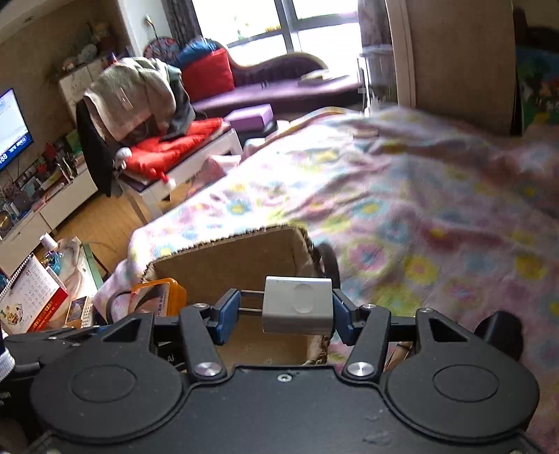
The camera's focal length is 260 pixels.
Along the camera's viewing axis, the white charger plug @ (297, 306) is 4.7 inches out.
In camera coordinates, point (208, 290) has a depth of 14.1 inches.
The camera depth at point (73, 150) is 72.0 inches.
Measured point to point, the white charger plug @ (297, 306) and point (201, 39) are 95.4 inches apart.
Seen from the camera, point (71, 285) lies at a depth of 24.1 inches.
The distance between the camera and point (118, 94) comes out to 32.6 inches.
